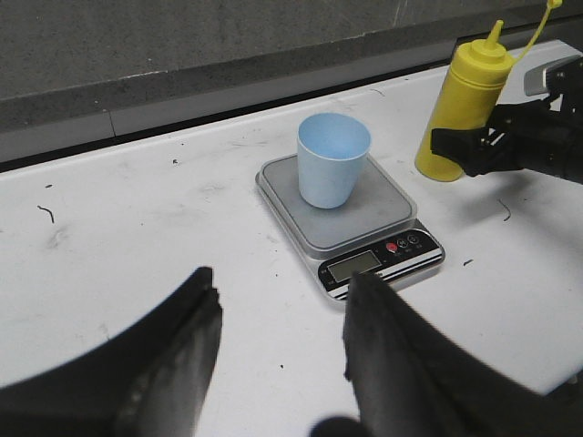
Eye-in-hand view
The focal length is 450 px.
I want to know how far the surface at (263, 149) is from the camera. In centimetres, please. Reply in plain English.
The surface at (263, 149) has a depth from the camera of 61.1cm.
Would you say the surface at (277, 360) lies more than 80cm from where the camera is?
no
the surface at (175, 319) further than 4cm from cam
yes
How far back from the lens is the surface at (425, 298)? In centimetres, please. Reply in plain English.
The photo places the surface at (425, 298) at a depth of 46.2cm.
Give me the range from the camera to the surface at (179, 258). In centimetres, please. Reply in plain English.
The range from the camera to the surface at (179, 258) is 47.4cm.
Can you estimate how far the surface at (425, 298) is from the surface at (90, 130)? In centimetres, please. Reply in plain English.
The distance separating the surface at (90, 130) and the surface at (425, 298) is roughly 44.8cm.
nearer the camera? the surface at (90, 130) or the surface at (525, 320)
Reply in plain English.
In the comparison between the surface at (90, 130) and the surface at (525, 320), the closer to the camera is the surface at (525, 320).
